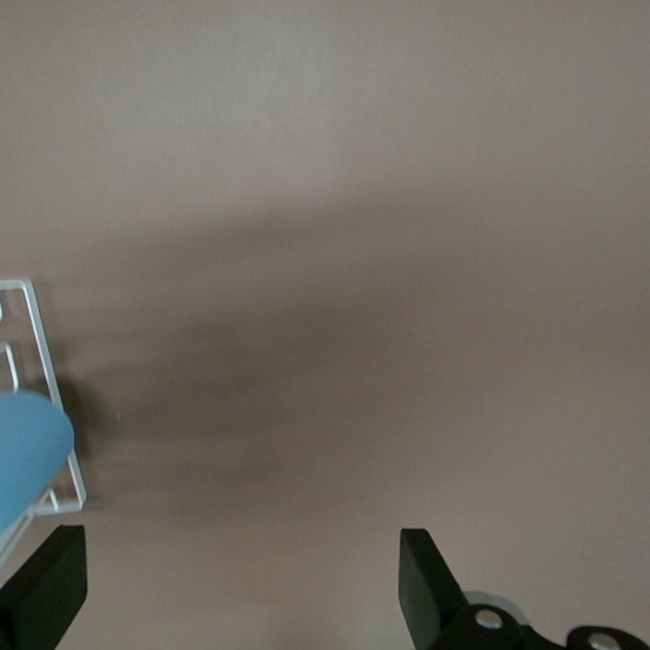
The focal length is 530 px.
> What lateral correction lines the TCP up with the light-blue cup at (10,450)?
My estimate is 7.4in to the left.
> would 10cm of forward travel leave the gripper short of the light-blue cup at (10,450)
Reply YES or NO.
YES
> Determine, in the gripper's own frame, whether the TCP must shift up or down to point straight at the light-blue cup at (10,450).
It's down.
